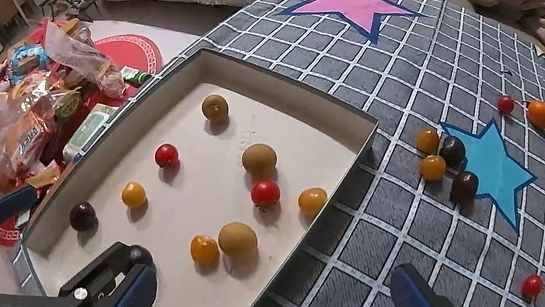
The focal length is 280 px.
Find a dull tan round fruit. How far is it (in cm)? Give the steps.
Pixel: (237, 239)
Endpoints: (218, 242), (255, 233)
Size in pixels = √((255 − 218)² + (242 − 233)²) = 38 px
Real size ≈ 2.6 cm
Depth = focal length × real size / size in pixels = 280 × 2.6 / 38 = 19.2 cm
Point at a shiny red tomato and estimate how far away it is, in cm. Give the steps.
Pixel: (265, 191)
Endpoints: (250, 195), (279, 189)
Size in pixels = √((279 − 250)² + (195 − 189)²) = 30 px
Real size ≈ 2.2 cm
Depth = focal length × real size / size in pixels = 280 × 2.2 / 30 = 20.5 cm
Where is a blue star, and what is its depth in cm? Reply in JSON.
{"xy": [502, 177], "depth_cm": 21.0}
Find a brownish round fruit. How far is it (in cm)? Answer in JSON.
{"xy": [215, 107], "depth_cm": 25.3}
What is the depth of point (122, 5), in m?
1.70
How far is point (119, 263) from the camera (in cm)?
13.8
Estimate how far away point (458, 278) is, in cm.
17.8
